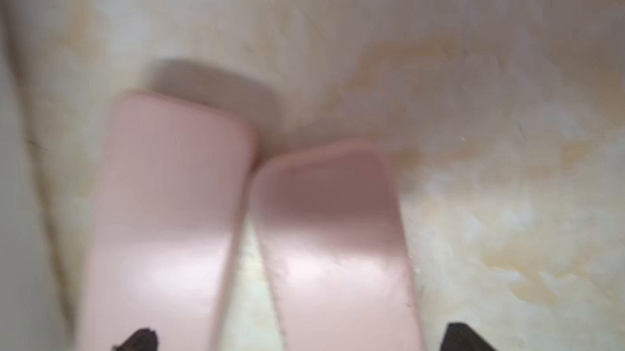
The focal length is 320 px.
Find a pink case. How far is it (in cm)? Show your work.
Location: (181, 149)
Opposite edges: (89, 248), (228, 276)
Size in pixels = √((228 − 89)² + (276 − 248)²) = 142 px
Physical size ≈ 6.8 cm
Depth = focal length × physical size ÷ size in pixels = 320 × 6.8 ÷ 142 = 15.3 cm
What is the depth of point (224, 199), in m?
0.15
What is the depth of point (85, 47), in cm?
17.4
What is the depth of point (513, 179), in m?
0.17
